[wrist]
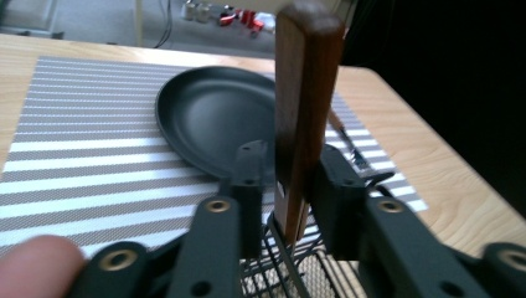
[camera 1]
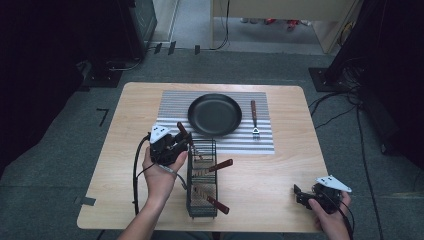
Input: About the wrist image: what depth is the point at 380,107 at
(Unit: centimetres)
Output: approx. 51.5cm
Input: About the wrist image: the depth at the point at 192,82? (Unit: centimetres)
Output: approx. 35.9cm
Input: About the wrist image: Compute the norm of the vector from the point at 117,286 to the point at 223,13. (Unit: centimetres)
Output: approx. 243.5cm
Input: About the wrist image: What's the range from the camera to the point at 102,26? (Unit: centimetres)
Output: approx. 160.4cm
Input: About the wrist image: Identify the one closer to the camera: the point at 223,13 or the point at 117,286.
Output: the point at 117,286
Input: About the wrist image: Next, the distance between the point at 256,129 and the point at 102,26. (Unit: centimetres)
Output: approx. 173.1cm
